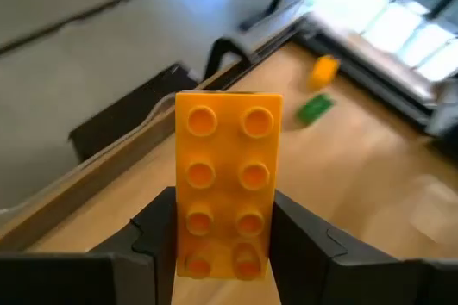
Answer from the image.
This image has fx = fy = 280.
What gripper opening do I need for the orange block at 227,125? In cm, please. Number only.
3.0
In three-dimensional space, how far apart are the orange block at 227,125 and the green block at 311,111? In cm, please. Number only.
41.1
Please tell me how long the orange block at 227,125 is. In cm, please. Number only.
6.0
Is the green block at 311,111 farther from the camera than the orange block at 227,125, or is it the other way around?
green block
